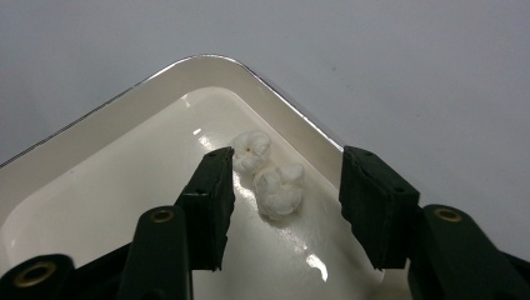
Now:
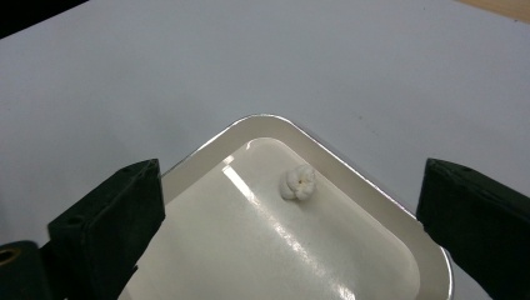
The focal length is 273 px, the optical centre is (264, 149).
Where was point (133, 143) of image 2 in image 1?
[54, 86]
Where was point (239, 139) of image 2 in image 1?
[182, 84]
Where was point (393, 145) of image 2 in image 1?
[371, 105]
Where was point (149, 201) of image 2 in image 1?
on the gripper
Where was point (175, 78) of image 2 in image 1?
[119, 12]
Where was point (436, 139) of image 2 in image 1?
[425, 100]
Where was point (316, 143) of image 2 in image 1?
[274, 92]
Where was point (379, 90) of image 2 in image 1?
[362, 40]
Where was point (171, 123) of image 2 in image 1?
[106, 64]
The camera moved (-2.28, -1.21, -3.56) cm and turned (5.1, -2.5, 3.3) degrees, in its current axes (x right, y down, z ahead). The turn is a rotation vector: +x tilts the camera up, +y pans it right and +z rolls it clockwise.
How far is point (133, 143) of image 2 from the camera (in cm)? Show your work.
Same point in image 1: (54, 86)
Lens distortion: small
Without the rotation = (54, 86) rotated by (-5.1, 2.5, -3.3) degrees = (73, 124)
Shift in x = 73 - 133 = -60 px
Pixels from centre = 73 - 264 = -191 px
Depth = (focal length · move right - pixels from centre · move ahead) / shift = (273 · (-2.28) - (-191) · (-3.56)) / (-60) = (-622.44 - 679.96) / (-60) = -1302.4 / (-60) = 21.7 cm
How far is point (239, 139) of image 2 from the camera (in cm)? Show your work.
Same point in image 1: (182, 84)
Lens distortion: small
Without the rotation = (182, 84) rotated by (-5.1, 2.5, -3.3) degrees = (193, 114)
Shift in x = 193 - 239 = -46 px
Pixels from centre = 193 - 264 = -71 px
Depth = (focal length · move right - pixels from centre · move ahead) / shift = (273 · (-2.28) - (-71) · (-3.56)) / (-46) = (-622.44 - 252.76) / (-46) = -875.2 / (-46) = 19.0 cm
